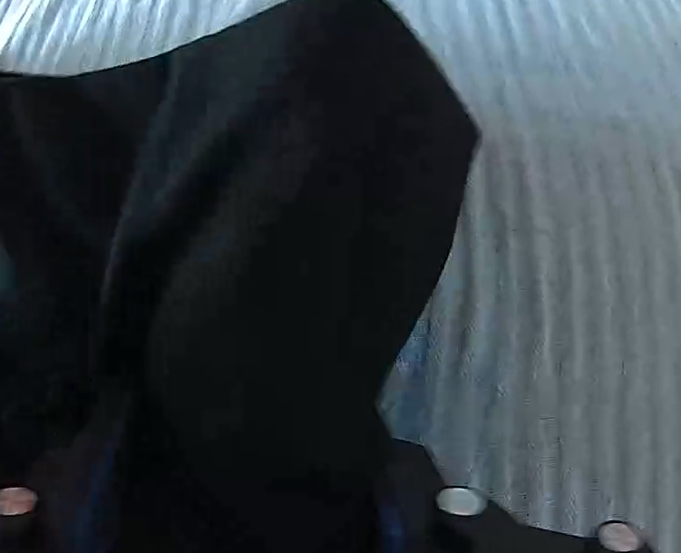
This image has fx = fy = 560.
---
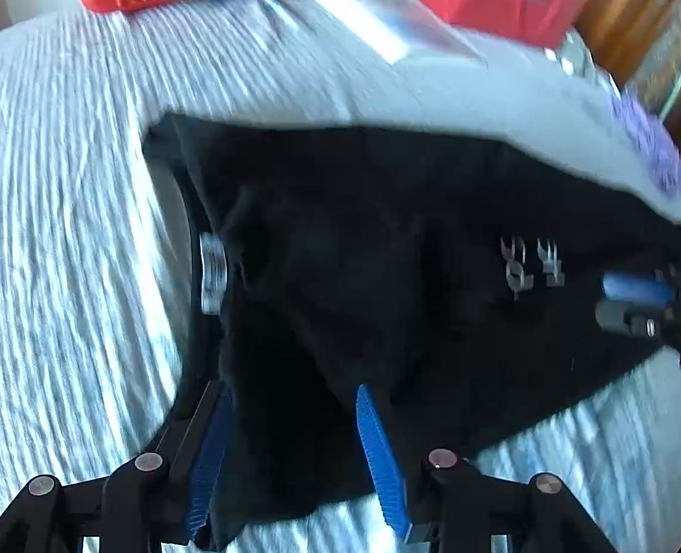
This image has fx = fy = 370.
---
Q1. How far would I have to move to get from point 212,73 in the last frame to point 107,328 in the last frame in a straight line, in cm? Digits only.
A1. 22.7

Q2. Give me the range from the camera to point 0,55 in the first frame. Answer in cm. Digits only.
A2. 18.8

